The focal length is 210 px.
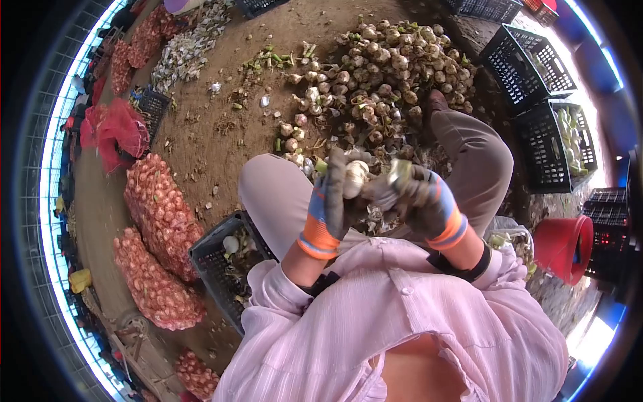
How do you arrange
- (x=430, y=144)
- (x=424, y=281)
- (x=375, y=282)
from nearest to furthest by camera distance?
(x=424, y=281) < (x=375, y=282) < (x=430, y=144)

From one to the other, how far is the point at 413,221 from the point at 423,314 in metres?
0.130

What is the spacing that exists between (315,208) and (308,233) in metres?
0.034

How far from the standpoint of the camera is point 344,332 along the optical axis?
7.15 inches

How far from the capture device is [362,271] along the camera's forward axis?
28.6 cm

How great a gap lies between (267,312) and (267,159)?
0.974ft

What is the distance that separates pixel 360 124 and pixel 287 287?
0.622 meters

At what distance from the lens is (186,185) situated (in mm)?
840

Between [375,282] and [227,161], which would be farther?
[227,161]

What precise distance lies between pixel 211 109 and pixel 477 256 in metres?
1.117

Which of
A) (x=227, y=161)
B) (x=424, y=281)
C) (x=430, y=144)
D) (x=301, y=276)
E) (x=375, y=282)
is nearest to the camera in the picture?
(x=424, y=281)

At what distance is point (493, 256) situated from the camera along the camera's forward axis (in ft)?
0.773

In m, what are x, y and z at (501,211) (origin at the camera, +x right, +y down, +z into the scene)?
(0.688, 0.051, 0.614)

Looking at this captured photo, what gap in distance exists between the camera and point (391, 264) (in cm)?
29.2

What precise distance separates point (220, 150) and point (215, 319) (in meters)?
0.867

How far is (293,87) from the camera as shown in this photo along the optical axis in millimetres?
768

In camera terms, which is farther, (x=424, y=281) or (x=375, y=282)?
(x=375, y=282)

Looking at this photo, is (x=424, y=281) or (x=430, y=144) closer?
(x=424, y=281)

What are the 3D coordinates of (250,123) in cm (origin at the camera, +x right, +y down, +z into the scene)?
(-34.2, -32.3, 78.5)

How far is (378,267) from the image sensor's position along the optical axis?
0.292 metres

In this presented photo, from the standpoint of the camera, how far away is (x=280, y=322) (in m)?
0.237

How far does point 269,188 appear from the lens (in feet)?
1.311

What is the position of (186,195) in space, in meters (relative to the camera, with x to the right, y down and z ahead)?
(-0.730, -0.020, 0.850)
